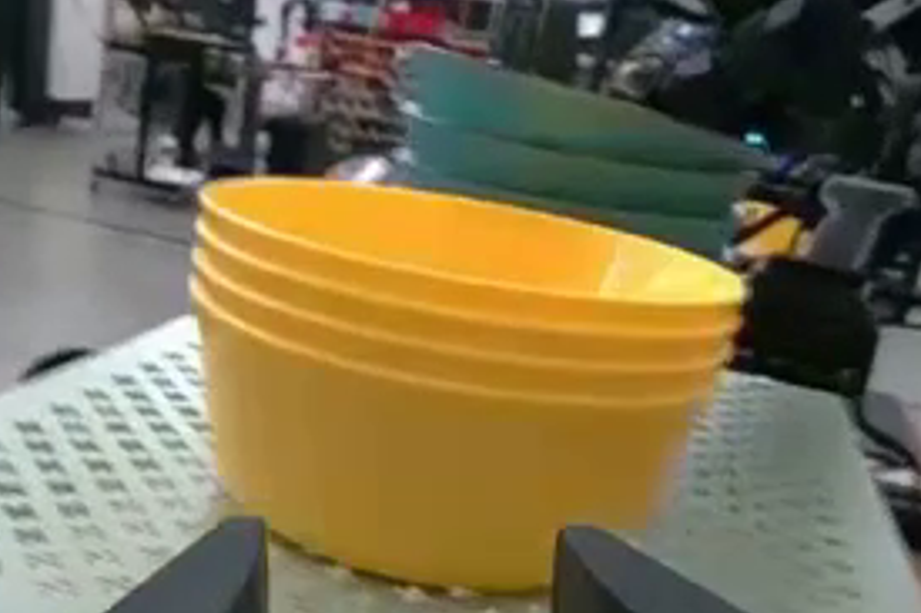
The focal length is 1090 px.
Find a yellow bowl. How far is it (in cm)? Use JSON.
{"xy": [427, 480], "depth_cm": 20.8}
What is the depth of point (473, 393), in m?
0.199
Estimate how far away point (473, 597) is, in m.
0.217
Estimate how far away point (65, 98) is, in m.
5.283
